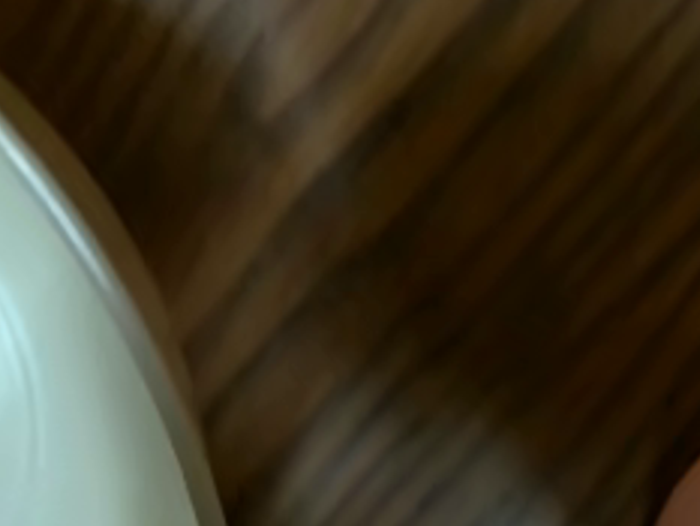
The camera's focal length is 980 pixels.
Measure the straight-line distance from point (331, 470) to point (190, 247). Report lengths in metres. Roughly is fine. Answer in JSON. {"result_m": 0.04}
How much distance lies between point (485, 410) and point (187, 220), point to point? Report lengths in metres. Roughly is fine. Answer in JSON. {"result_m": 0.05}
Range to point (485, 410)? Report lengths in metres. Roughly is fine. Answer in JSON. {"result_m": 0.15}
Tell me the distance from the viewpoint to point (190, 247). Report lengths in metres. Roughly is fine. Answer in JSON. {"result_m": 0.14}
